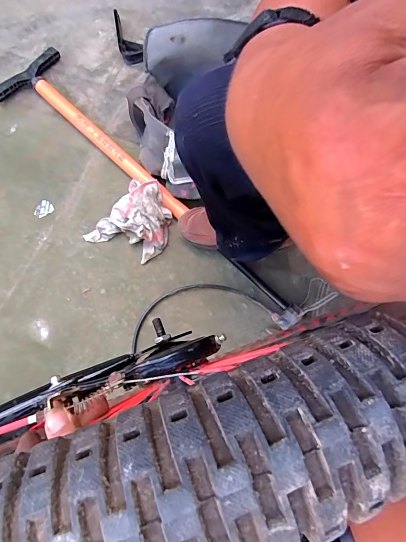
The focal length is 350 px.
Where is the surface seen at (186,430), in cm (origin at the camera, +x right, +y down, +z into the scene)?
(-0.6, 4.4, 10.0)

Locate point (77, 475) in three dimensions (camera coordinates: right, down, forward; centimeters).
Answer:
(-3.6, 5.6, 9.6)

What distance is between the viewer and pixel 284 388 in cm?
10.8

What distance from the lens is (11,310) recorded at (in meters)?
0.71

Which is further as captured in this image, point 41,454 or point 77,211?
point 77,211

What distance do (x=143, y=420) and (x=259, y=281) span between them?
67.3cm

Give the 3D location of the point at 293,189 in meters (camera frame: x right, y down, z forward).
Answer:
(0.024, -0.023, 0.097)

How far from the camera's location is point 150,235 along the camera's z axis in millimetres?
723

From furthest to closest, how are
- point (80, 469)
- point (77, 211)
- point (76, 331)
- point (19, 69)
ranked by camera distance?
1. point (19, 69)
2. point (77, 211)
3. point (76, 331)
4. point (80, 469)

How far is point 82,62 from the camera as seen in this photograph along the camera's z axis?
88.6cm

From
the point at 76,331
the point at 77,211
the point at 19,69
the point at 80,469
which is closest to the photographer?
the point at 80,469

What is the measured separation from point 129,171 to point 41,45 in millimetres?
469

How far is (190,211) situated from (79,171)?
0.31 metres

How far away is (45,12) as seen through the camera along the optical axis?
3.036ft

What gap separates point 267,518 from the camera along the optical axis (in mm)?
96

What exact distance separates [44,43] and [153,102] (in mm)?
476

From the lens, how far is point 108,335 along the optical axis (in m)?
0.72

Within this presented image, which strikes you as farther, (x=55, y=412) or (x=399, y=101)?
(x=55, y=412)

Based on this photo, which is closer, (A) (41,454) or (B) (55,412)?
(A) (41,454)

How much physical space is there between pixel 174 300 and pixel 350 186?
2.196 feet

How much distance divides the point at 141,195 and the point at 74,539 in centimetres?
69.0

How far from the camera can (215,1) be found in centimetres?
97.7

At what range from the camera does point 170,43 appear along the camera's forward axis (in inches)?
26.48
